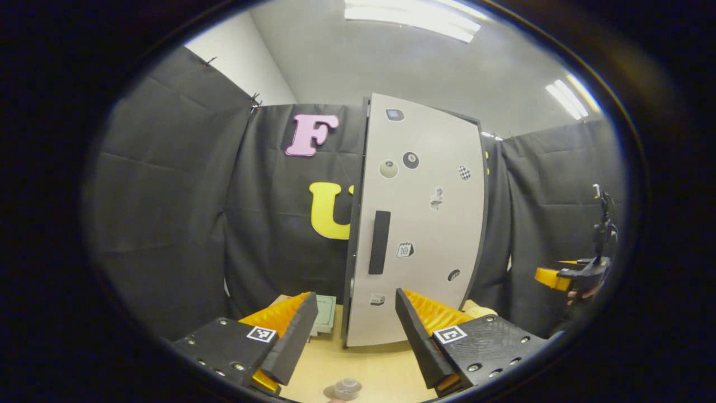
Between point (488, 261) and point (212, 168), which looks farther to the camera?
point (488, 261)

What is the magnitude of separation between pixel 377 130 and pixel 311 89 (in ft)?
10.28

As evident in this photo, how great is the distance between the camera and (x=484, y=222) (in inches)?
17.41

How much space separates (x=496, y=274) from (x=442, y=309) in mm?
1351

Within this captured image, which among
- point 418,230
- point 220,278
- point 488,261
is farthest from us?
point 488,261

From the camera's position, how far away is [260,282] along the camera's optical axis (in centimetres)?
88.2

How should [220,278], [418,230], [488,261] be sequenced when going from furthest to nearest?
[488,261], [220,278], [418,230]

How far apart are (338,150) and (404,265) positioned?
2.862 feet

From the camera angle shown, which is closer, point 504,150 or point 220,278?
point 220,278

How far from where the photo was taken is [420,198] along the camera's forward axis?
44.1 cm

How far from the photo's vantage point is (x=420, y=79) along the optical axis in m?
1.93

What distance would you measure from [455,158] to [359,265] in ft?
1.42

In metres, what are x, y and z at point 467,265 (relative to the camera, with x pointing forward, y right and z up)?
(0.436, 0.337, -0.208)

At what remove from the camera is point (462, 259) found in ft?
1.43

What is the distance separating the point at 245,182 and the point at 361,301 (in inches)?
37.85

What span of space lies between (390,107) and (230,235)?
1.09 m

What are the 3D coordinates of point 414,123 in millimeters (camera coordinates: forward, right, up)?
(453, 170, 267)

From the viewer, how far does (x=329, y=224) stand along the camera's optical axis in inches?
36.88

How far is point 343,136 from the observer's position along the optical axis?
3.572 ft

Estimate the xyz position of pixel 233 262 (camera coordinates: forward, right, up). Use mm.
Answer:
(845, -743, -398)

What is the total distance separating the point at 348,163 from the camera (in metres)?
1.04

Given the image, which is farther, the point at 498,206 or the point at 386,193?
the point at 498,206

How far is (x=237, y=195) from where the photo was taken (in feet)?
2.99
